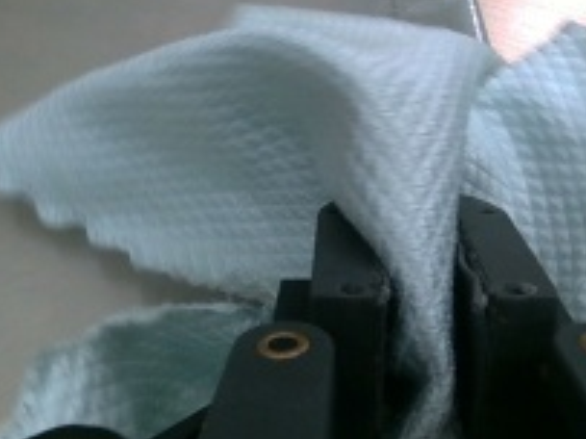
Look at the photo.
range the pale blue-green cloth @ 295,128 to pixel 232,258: 0.03 m
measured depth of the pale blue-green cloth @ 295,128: 0.10 m
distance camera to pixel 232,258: 0.11 m
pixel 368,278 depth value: 0.08 m
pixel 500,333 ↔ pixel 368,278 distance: 0.02 m
